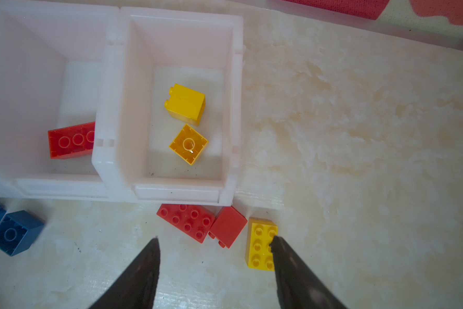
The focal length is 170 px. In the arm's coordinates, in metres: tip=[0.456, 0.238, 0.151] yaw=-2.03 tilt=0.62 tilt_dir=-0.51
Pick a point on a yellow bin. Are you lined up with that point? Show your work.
Yellow bin: pixel (179, 191)
Spot straight below the gripper: (210, 209)
Error right in the picture ≈ -0.035 m
Error up in the picture ≈ 0.023 m
Picture right, in the arm's axes = (cos(yaw), sin(yaw)) = (cos(-2.03), sin(-2.03)) = (-0.443, -0.896)
Picture up, in the arm's axes = (-sin(yaw), cos(yaw)) = (0.896, -0.443)
Move = error right · picture right + error up · picture up = -0.035 · (-0.443, -0.896) + 0.023 · (0.896, -0.443) = (0.036, 0.021) m
Target = tip + move = (0.456, 0.238) + (0.036, 0.021) = (0.492, 0.259) m
Distance to move = √(0.036² + 0.021²) = 0.042 m
Lined up (within 0.02 m)? 0.042 ≥ 0.02, so no
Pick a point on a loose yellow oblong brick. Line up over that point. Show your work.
Loose yellow oblong brick: pixel (259, 241)
Spot straight below the gripper: (210, 209)
Error right in the picture ≈ 0.058 m
Error up in the picture ≈ -0.032 m
Picture right, in the arm's axes = (cos(yaw), sin(yaw)) = (cos(-2.03), sin(-2.03)) = (-0.443, -0.896)
Picture up, in the arm's axes = (-sin(yaw), cos(yaw)) = (0.896, -0.443)
Move = error right · picture right + error up · picture up = 0.058 · (-0.443, -0.896) + (-0.032) · (0.896, -0.443) = (-0.054, -0.038) m
Target = tip + move = (0.456, 0.238) + (-0.054, -0.038) = (0.402, 0.200) m
Distance to move = √((-0.054)² + (-0.038)²) = 0.066 m
Lined up to begin with (within 0.02 m)? 0.066 ≥ 0.02, so no
